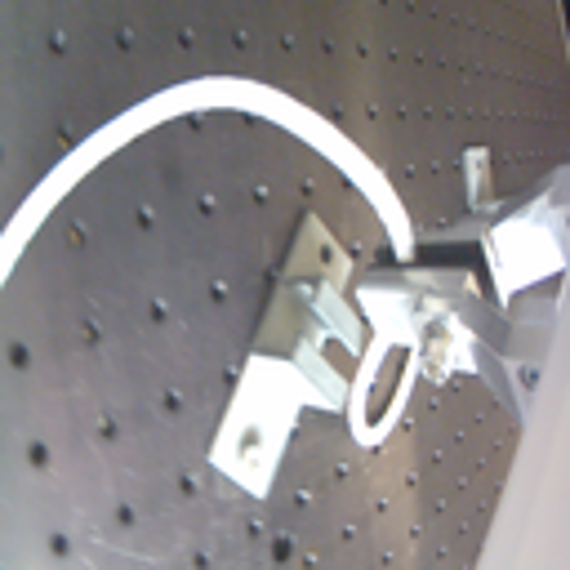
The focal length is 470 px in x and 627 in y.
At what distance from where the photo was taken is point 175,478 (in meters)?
0.16

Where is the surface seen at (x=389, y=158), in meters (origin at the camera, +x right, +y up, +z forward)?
(0.056, 0.049, 0.235)

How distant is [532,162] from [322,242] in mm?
251

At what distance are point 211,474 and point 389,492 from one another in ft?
0.35

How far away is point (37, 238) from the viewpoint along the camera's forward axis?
13.5cm

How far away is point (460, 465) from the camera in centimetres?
27.1

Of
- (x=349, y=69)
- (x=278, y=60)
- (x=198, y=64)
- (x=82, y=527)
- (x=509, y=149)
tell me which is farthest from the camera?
(x=509, y=149)

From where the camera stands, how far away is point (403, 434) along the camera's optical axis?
9.31 inches

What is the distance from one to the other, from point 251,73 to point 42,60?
84 mm

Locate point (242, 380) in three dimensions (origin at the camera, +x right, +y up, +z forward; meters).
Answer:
(-0.015, -0.028, 0.177)

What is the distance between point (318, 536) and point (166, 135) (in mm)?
144

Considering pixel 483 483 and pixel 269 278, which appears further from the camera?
pixel 483 483

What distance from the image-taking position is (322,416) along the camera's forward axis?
20.3 cm

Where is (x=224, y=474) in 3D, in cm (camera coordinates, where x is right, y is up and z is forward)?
(-2.2, -5.5, 17.3)

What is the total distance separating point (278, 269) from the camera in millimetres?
191

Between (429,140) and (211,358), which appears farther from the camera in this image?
(429,140)

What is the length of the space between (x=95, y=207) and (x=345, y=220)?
11.3cm

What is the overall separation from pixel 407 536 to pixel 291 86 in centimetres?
18.6

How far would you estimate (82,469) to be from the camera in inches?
5.55

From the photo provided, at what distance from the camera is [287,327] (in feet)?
0.60

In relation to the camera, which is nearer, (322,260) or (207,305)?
(207,305)

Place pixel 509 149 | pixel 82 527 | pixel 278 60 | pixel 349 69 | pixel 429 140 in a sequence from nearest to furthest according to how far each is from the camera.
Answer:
pixel 82 527 → pixel 278 60 → pixel 349 69 → pixel 429 140 → pixel 509 149

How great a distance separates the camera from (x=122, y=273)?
5.98 inches
